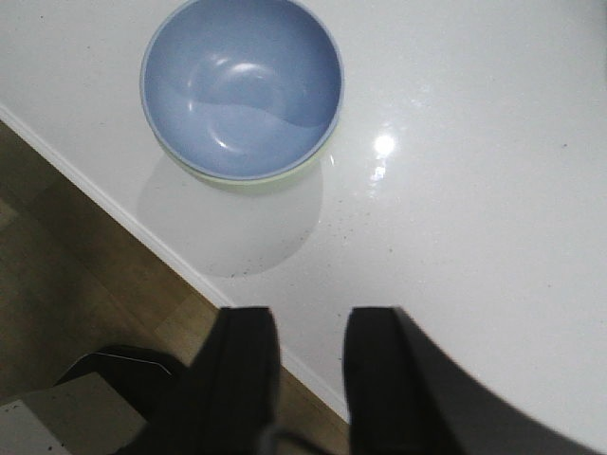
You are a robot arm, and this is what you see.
larger camera distance the brown wooden floor seen at (66, 275) or the stacked bowls seen at (242, 87) = the brown wooden floor
larger camera distance the surface at (59, 195) or the surface at (410, 187) = the surface at (59, 195)
larger camera distance the surface at (376, 16) or the surface at (354, 303) = the surface at (376, 16)
larger camera distance the surface at (296, 118) or the surface at (592, 24) = the surface at (592, 24)
